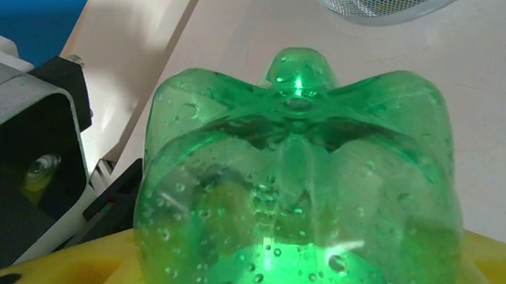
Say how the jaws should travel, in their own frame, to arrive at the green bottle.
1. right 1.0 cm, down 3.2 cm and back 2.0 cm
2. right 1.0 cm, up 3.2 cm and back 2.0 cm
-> 2.
